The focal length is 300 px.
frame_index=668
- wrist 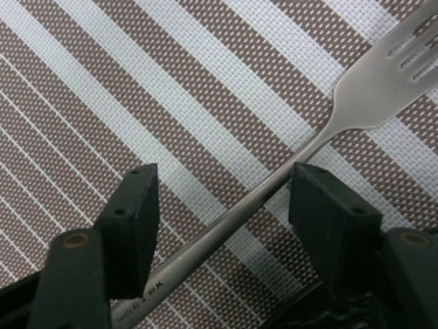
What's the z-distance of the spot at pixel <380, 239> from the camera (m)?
0.069
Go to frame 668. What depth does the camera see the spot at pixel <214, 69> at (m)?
0.119
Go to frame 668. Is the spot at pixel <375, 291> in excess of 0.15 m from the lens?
No
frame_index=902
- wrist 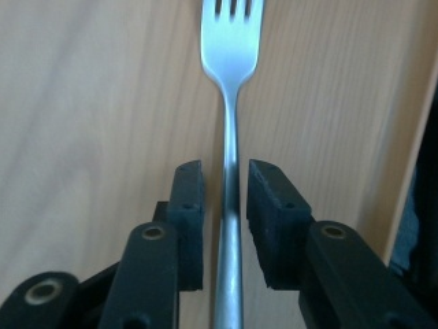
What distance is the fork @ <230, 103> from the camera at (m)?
0.120
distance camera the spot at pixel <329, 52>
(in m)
0.129
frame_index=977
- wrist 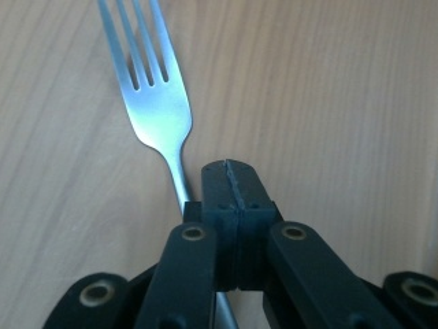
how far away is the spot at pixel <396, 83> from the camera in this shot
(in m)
0.128
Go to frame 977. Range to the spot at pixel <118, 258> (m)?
0.107
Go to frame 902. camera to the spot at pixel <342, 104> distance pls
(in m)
0.130
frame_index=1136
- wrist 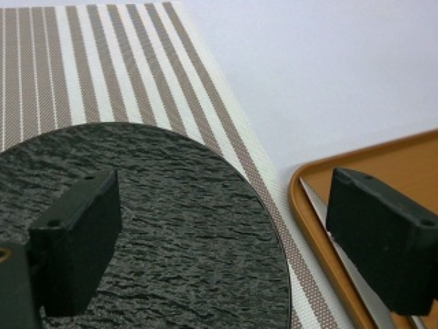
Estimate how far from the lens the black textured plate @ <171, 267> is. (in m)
0.174
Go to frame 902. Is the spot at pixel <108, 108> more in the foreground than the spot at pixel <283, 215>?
No
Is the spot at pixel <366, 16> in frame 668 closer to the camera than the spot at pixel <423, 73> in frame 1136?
Yes
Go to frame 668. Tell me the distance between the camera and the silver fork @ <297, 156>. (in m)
0.116
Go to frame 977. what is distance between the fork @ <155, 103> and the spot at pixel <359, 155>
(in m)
0.084
